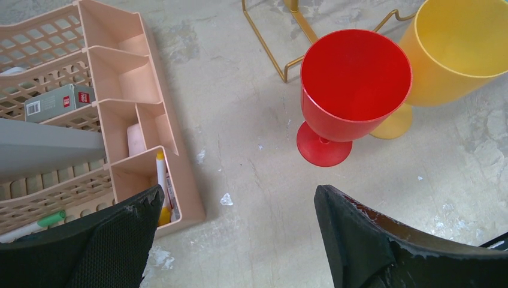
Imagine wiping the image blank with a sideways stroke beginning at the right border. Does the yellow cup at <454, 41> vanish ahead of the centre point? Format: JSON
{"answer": "yes"}
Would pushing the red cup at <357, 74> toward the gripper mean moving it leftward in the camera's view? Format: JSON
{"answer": "yes"}
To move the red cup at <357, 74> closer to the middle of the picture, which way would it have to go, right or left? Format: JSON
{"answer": "left"}
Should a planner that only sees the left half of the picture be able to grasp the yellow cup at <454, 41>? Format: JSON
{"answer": "no"}
